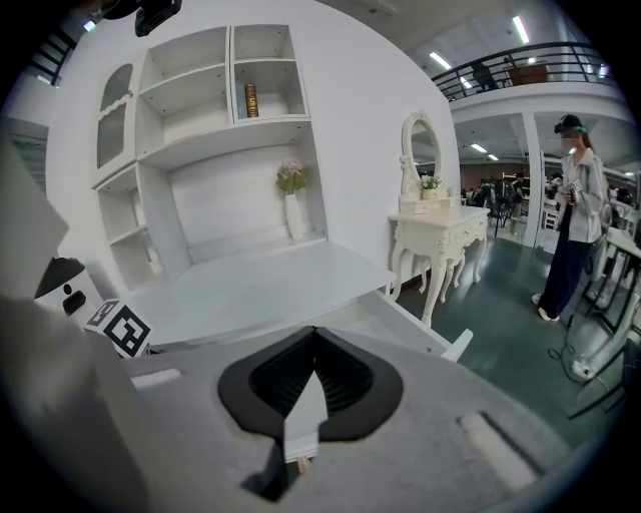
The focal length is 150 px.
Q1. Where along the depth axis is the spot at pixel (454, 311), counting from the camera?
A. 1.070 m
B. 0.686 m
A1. A.

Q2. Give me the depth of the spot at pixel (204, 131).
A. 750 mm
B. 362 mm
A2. B.

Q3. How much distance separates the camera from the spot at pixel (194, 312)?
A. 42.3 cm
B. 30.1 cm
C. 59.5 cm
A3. B.

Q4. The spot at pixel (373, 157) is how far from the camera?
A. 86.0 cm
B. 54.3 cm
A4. A.

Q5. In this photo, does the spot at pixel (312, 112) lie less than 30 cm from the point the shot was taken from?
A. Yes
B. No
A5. B.

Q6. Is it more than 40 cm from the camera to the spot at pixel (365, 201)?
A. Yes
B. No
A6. A.

